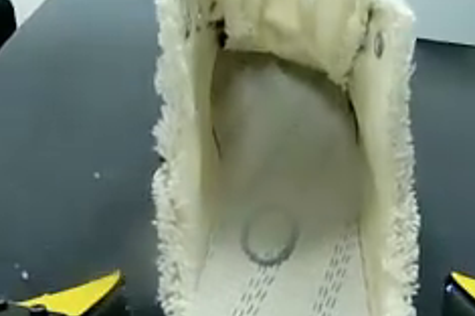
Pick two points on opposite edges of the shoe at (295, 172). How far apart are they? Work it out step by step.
Real size ≈ 7.3 cm
Endpoints: (158, 172), (413, 172)
Apparent size = 413 − 158 = 255 px
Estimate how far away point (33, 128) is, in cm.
21.5
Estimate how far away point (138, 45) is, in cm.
30.5
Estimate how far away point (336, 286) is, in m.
0.15
